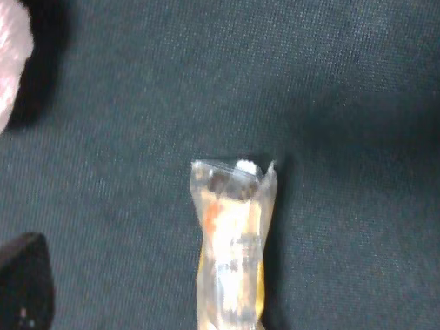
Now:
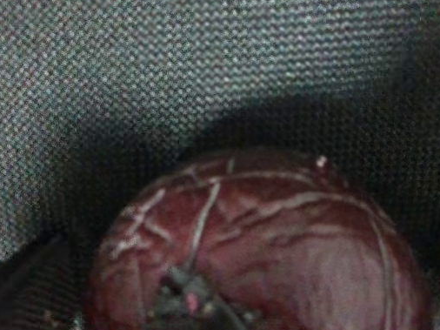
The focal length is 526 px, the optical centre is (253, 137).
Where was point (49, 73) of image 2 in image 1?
out of view
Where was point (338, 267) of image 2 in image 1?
out of view
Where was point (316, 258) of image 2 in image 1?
out of view
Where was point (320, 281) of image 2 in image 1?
out of view
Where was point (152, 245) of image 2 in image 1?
out of view
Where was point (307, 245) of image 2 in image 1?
out of view
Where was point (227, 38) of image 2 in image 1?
out of view
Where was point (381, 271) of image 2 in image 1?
out of view
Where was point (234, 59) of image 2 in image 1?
out of view
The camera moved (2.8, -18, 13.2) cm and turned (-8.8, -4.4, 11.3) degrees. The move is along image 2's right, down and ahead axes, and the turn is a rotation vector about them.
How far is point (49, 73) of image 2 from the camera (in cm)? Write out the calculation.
Match in image 1: out of view, so can't triangulate
Depth by eye: about 10.8 cm
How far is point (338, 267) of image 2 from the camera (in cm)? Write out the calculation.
Match in image 1: out of view, so can't triangulate
Depth by eye: about 7.7 cm
